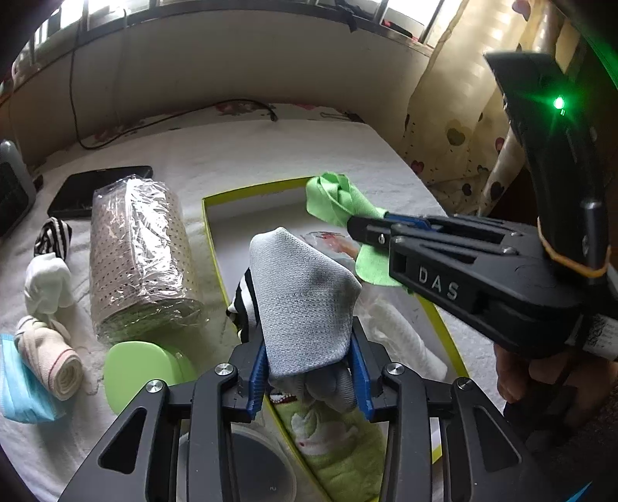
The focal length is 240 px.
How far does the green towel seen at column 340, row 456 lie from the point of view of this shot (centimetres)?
About 11.5 cm

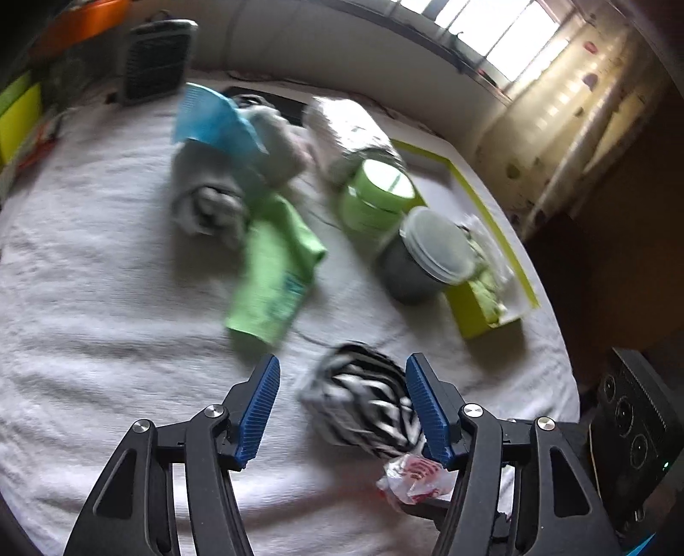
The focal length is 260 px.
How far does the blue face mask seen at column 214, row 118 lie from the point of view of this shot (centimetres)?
About 14.9 cm

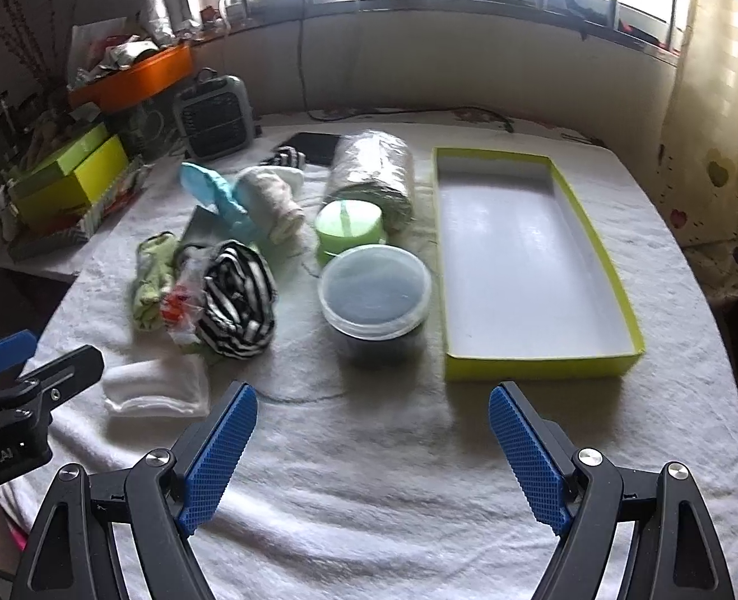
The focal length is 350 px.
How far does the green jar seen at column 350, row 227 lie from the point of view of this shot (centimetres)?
About 25.1 cm

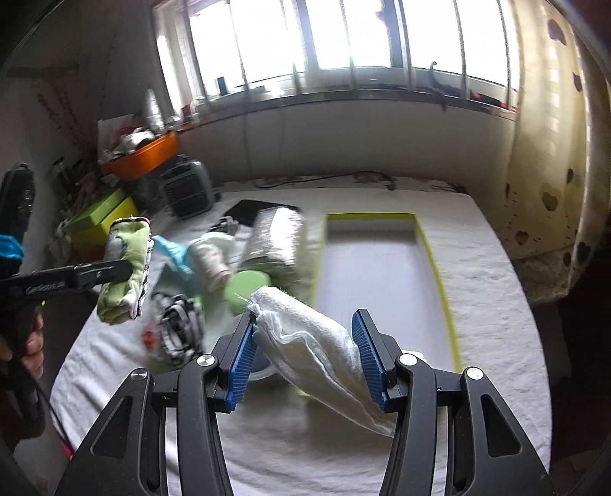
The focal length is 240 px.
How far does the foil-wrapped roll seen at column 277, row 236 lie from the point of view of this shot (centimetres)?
About 29.9 cm

